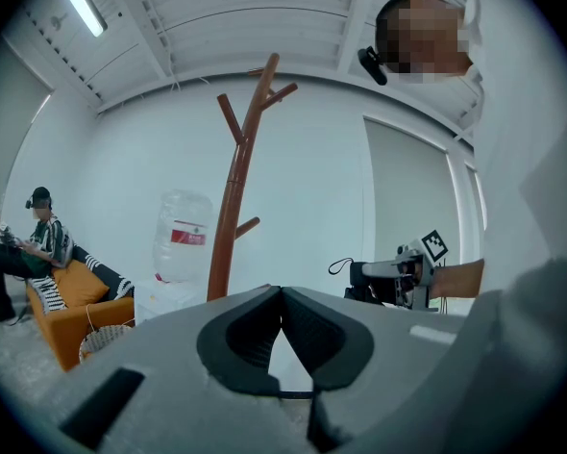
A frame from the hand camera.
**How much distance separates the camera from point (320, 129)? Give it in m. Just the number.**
1.012

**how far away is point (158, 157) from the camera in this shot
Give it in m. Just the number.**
0.935

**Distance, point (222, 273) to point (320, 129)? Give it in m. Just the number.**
1.242

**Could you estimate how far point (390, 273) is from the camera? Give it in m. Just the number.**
0.226

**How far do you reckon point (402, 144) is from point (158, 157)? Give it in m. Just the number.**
2.335

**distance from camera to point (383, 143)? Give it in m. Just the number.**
1.087

